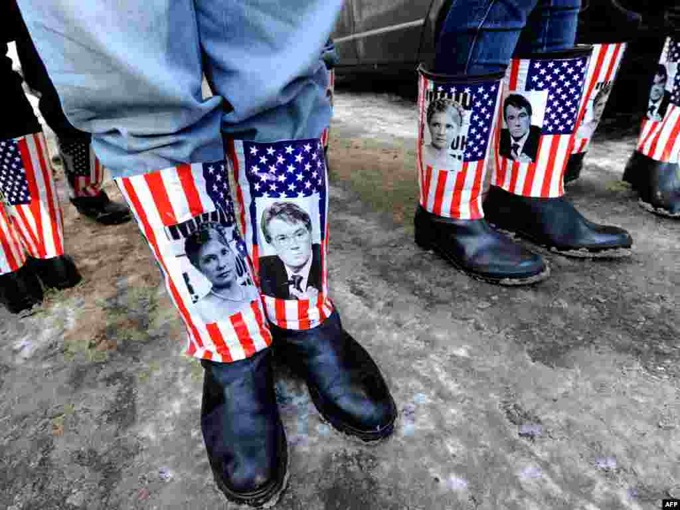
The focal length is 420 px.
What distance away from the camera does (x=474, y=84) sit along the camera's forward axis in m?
0.95

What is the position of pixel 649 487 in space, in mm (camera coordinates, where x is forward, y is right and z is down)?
(607, 446, 335)

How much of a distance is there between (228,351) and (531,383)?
0.55 meters

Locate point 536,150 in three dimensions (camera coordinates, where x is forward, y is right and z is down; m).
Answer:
(1.10, 0.52, -0.27)

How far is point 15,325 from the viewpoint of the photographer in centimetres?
101

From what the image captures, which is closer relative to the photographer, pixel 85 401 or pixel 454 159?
pixel 85 401

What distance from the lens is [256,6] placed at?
503 millimetres

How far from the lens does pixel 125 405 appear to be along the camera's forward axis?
78 centimetres

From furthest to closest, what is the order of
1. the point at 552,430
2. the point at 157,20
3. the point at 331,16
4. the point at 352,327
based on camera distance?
the point at 352,327 > the point at 552,430 > the point at 331,16 > the point at 157,20

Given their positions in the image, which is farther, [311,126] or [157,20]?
[311,126]

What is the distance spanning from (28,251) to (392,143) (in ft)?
5.24

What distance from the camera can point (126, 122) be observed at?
0.50 metres

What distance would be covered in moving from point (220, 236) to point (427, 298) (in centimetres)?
58

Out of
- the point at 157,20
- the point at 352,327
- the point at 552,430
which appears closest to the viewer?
the point at 157,20

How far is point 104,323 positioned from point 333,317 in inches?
23.2

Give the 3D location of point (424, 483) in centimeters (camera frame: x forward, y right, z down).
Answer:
(62, 12, 34)

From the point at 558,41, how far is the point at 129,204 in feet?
3.50

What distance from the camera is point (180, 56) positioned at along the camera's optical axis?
0.50 metres

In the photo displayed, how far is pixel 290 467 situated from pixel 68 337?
63 cm

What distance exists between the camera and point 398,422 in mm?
713

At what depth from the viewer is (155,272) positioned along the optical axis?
1175 millimetres

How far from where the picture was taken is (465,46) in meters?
0.96
